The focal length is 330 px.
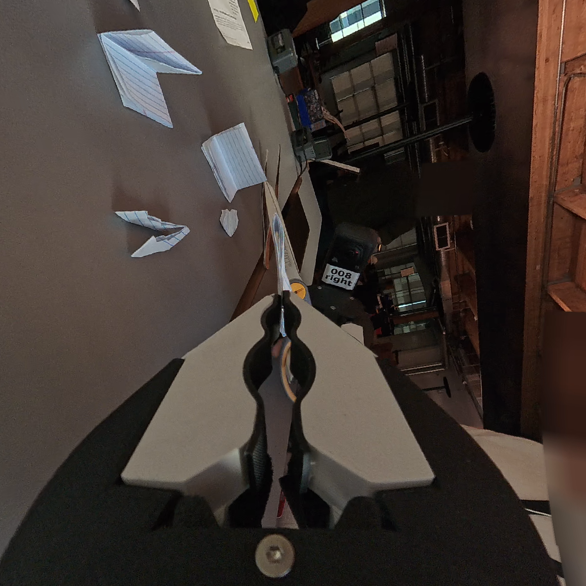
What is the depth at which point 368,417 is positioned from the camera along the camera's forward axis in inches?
2.97

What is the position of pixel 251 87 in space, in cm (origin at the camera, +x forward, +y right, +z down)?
(61.9, -7.6, -35.5)

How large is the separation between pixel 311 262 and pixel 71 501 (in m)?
0.744

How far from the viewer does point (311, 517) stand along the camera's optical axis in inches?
10.98

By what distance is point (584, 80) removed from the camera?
3565 mm

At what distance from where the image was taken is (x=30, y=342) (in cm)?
14.3

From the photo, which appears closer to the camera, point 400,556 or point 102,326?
point 400,556

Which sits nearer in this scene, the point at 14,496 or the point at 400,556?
the point at 400,556

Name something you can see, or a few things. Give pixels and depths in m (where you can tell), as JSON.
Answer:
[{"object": "grey table", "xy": [19, 145], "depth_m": 0.166}, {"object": "paper plane", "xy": [147, 73], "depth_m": 0.294}, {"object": "small folded square", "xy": [234, 160], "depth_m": 0.406}, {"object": "scissors", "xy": [298, 289]}, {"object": "tiny heart-shaped scrap", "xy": [229, 222], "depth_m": 0.378}]

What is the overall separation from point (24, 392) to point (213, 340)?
0.099 m

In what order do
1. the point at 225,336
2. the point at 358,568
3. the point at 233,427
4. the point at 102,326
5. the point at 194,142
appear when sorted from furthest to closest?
the point at 194,142, the point at 102,326, the point at 225,336, the point at 233,427, the point at 358,568

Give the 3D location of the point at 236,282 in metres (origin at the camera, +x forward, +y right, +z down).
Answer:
(0.364, -0.064, -0.009)

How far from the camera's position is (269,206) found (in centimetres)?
41.1

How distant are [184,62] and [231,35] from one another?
382mm

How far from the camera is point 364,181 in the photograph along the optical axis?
220.5 centimetres

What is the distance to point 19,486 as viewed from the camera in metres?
0.121

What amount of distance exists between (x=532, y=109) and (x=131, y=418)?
15.932 feet

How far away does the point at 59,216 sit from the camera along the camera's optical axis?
0.577 feet
